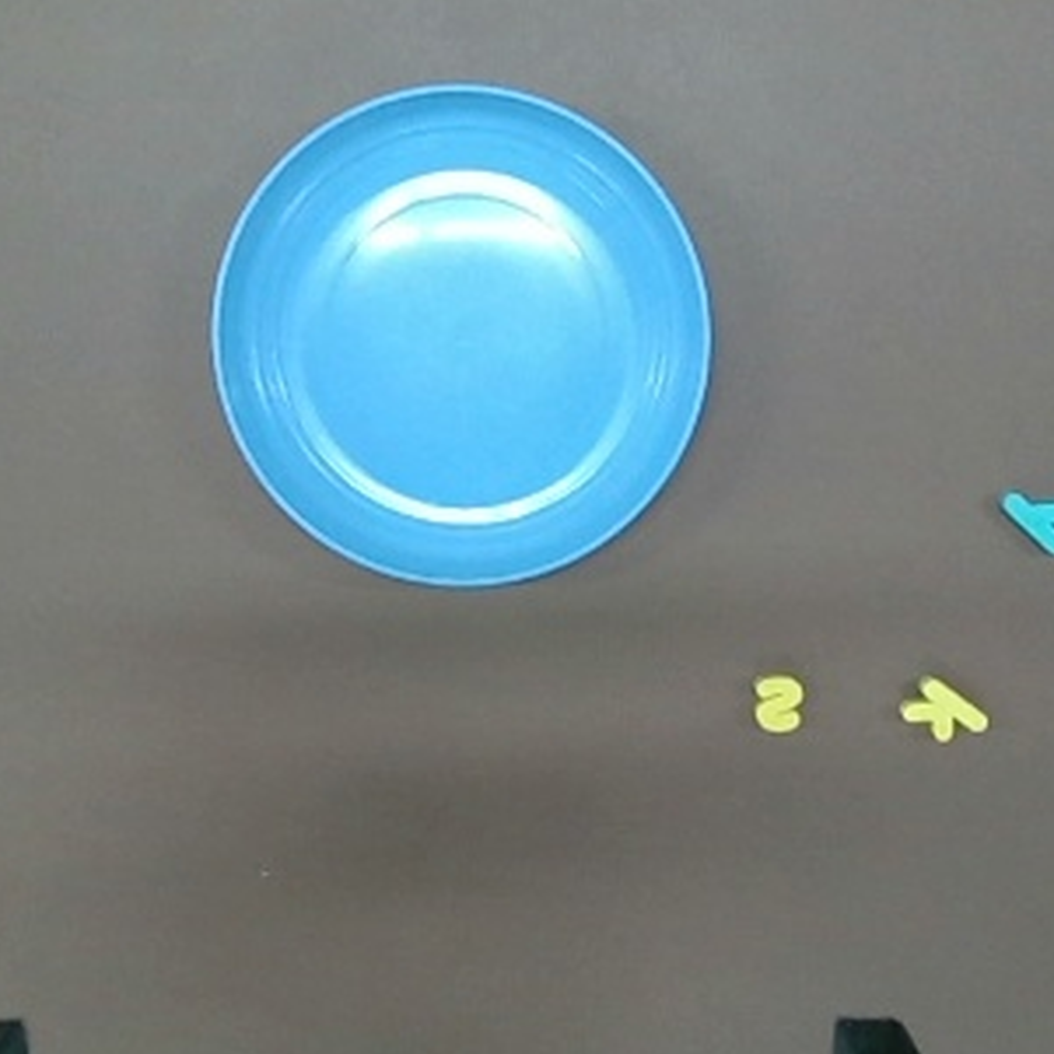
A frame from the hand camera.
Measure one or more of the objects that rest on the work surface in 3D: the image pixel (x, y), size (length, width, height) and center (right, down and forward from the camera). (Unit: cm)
1. blue plate: [463, 334], [19.4, 19.2, 2.2], [-2.6, -7.6, 55.4] cm

